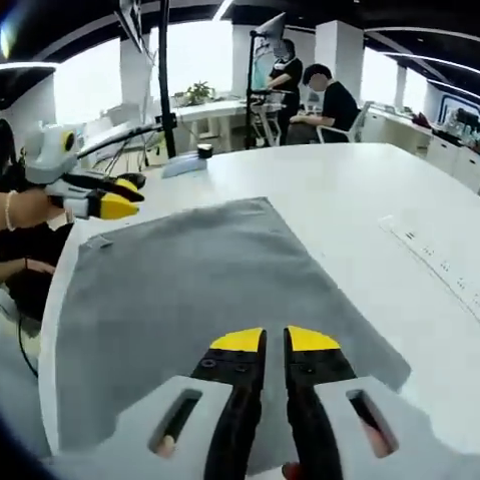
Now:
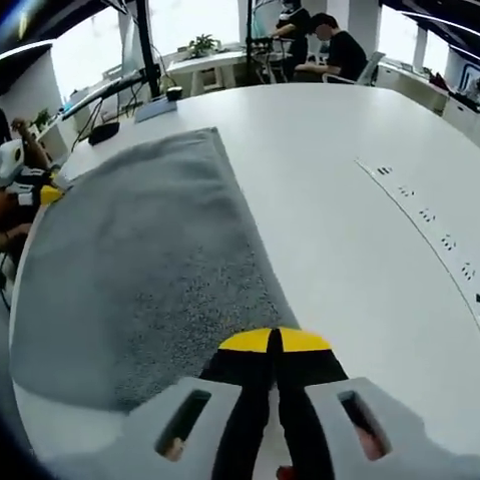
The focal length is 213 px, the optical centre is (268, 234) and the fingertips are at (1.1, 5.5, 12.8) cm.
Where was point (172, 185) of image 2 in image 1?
[251, 260]
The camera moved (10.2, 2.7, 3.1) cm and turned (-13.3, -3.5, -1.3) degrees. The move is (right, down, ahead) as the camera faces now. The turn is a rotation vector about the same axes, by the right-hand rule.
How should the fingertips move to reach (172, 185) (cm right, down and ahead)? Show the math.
In image 1: (251, 260)
Lens distortion: too large to triangulate
Depth by eye: about 22.2 cm
Right of the camera: about -11.0 cm
Down from the camera: about -5.6 cm
Offset = (right, down, depth) - fingertips = (-11.0, -5.6, 22.2) - (1.1, 5.5, 12.8) = (-12.1, -11.1, 9.4) cm
Between the fingers? no
